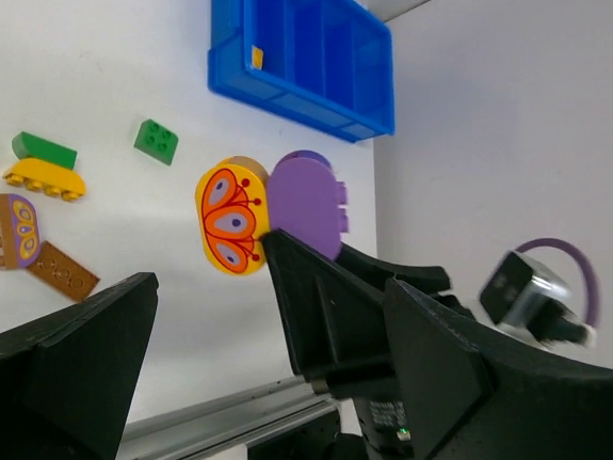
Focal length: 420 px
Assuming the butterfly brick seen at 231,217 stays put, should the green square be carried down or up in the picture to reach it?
Down
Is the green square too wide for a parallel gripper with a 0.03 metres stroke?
Yep
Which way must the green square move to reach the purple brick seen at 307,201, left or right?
Right
